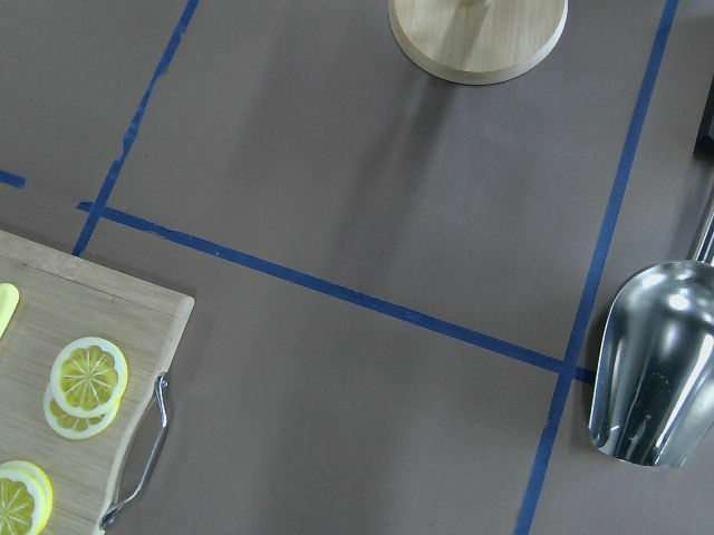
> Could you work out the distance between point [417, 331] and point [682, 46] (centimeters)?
32.8cm
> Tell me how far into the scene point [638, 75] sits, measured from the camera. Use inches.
16.8in
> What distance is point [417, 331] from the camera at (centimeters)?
39.9cm
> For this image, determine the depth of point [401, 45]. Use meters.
0.444m
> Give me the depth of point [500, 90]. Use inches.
17.0in
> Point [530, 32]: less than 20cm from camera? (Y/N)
N
